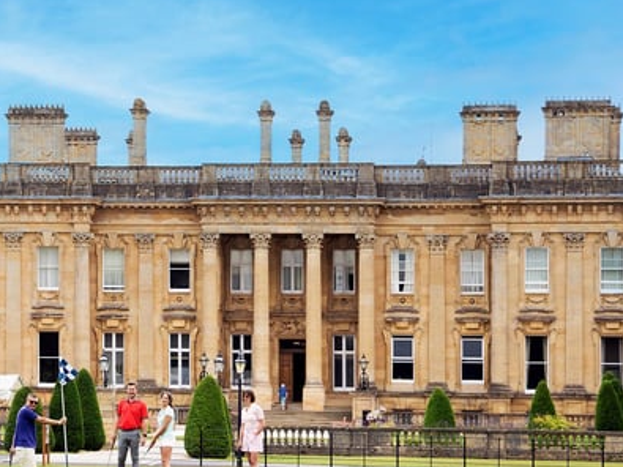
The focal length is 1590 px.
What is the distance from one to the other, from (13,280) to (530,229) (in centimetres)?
2347

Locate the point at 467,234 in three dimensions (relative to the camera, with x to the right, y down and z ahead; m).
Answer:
(7.04, 0.04, 72.00)

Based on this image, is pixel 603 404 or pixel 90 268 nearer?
pixel 603 404

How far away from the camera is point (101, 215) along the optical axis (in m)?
73.4

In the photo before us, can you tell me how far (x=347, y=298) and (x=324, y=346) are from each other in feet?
8.27

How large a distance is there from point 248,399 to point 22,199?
137ft

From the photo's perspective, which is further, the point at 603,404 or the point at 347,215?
the point at 347,215

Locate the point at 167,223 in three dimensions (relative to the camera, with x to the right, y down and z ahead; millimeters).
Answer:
(-6587, -470, 73147)

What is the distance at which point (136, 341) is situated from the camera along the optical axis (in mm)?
73190

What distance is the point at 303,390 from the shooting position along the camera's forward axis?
71602mm

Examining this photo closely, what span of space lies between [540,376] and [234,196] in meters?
15.8

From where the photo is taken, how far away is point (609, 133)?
73809 millimetres

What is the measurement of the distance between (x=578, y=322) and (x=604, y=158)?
8096mm

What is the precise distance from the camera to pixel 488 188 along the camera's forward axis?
7141 centimetres

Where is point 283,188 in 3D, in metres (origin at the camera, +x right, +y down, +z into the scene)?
(-1.28, -2.02, 71.65)

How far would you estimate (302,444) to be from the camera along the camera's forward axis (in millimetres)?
50698

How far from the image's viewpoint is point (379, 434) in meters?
51.6

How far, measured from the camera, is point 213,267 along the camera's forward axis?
72.0 metres

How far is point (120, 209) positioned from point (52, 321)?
5985mm

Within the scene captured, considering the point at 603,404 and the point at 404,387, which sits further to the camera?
the point at 404,387

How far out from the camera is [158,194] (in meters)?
73.0
